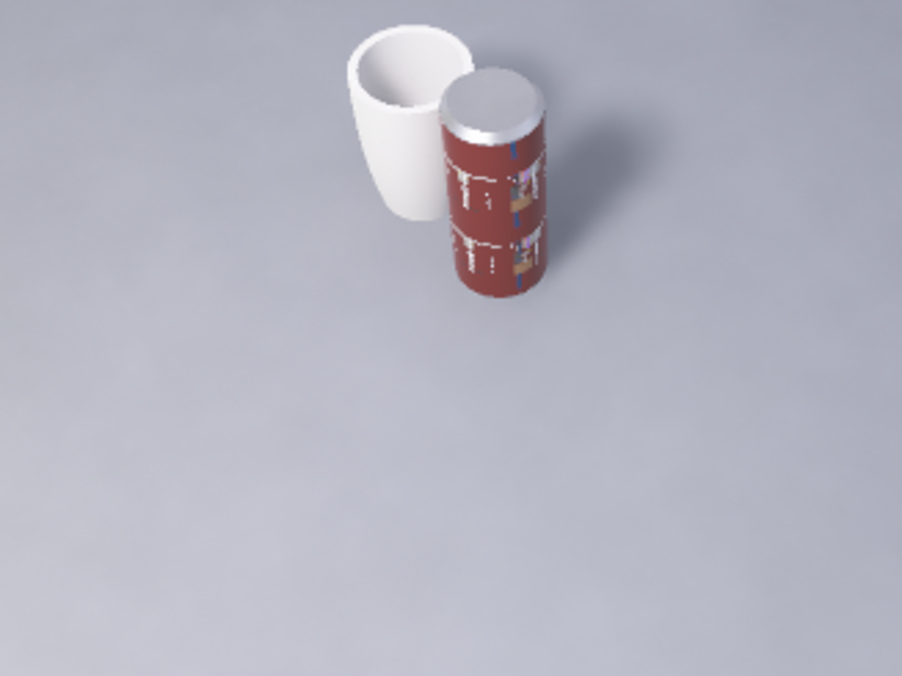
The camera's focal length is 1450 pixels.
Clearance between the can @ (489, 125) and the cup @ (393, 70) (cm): 1.5 cm
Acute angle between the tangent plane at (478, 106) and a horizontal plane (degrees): 0 deg
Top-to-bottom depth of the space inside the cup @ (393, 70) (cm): 9.2 cm
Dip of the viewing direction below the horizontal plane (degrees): 54 deg
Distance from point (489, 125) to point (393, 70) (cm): 13.3 cm
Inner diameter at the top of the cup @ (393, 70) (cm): 5.8 cm
